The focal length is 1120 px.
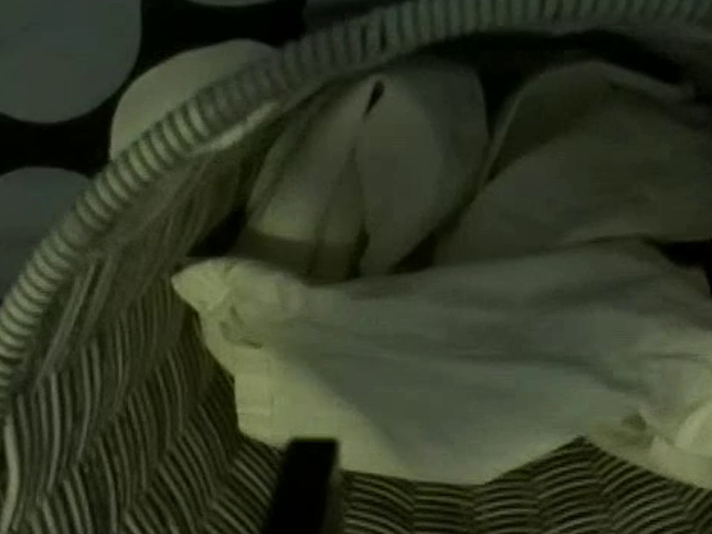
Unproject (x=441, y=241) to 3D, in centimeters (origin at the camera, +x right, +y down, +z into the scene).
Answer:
(2.8, -0.8, 36.4)

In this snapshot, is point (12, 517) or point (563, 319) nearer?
point (12, 517)

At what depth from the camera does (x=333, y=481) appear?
14.4 centimetres

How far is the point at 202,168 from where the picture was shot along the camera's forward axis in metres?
0.275

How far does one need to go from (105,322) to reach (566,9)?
153 millimetres

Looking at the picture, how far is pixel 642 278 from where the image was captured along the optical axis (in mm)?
339

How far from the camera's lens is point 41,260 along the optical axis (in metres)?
0.232

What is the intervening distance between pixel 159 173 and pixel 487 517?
262 millimetres

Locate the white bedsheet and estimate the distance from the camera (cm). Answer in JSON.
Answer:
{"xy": [493, 363], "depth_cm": 33.7}

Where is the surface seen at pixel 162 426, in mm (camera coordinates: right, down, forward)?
(-62, 51, 361)

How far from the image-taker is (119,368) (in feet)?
1.053

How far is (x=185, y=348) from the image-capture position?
1.260 feet

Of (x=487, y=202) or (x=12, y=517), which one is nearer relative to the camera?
(x=12, y=517)

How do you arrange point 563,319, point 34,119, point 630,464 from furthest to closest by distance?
point 34,119
point 630,464
point 563,319

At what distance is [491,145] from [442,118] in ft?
0.070

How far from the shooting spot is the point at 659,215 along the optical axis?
0.358m

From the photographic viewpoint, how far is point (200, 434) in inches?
15.32

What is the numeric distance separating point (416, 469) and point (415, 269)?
6.7 cm
